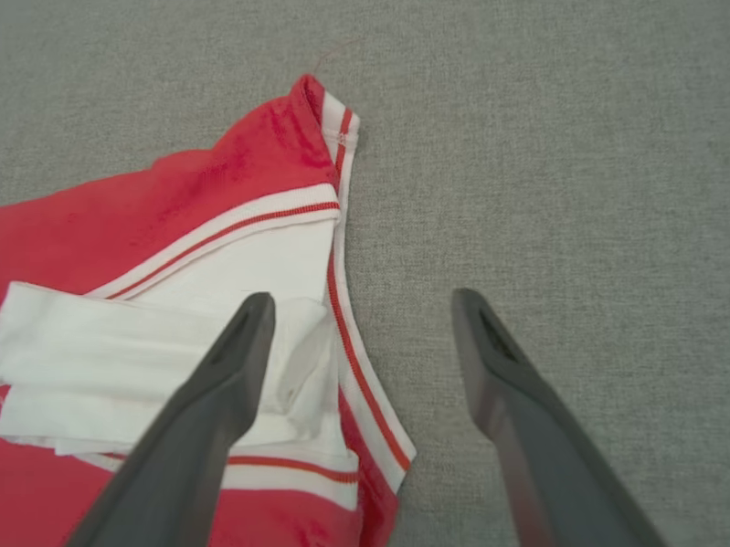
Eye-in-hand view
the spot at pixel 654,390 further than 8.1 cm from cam Yes
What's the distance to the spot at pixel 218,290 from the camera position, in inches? About 7.4 in
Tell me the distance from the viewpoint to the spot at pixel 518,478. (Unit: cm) About 7.2 cm
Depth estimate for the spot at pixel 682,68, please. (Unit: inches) About 7.5 in
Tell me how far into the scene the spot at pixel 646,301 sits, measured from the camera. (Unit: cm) About 16.7 cm
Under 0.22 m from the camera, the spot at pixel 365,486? Yes
